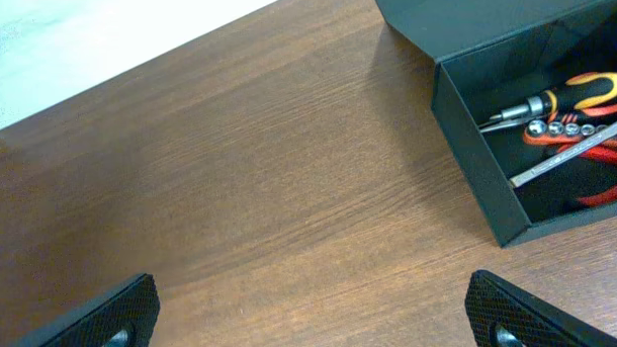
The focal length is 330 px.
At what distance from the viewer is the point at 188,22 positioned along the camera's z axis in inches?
21.55

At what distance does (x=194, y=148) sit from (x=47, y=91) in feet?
1.087

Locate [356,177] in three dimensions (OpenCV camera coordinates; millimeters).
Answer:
(57, 5, 390)

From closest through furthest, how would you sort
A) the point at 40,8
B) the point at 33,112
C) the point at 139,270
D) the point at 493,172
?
the point at 493,172 < the point at 139,270 < the point at 40,8 < the point at 33,112

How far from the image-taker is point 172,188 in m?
0.457

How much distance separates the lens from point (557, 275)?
297 millimetres

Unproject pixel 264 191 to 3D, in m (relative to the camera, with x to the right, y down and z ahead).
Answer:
(-0.055, 0.023, 0.416)

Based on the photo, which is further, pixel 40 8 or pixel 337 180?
pixel 40 8

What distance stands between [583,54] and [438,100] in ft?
0.571

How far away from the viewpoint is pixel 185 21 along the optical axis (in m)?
0.544

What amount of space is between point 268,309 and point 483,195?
0.253 metres

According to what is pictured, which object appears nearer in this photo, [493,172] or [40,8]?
[493,172]

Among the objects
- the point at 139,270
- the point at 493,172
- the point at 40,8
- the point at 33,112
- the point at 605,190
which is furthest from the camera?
the point at 33,112

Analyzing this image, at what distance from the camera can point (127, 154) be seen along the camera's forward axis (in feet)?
1.658

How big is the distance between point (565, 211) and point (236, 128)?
15.72 inches

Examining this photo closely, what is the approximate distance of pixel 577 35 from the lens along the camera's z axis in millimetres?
338

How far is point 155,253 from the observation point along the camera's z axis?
1.387 ft

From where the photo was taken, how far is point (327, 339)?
32.9 centimetres

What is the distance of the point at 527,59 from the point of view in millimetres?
354

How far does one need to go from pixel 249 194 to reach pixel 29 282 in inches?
13.30

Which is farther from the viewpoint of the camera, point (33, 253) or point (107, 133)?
point (107, 133)

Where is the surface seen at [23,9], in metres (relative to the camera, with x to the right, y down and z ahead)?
(-0.398, -0.229, 0.463)

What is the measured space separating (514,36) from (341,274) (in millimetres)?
298
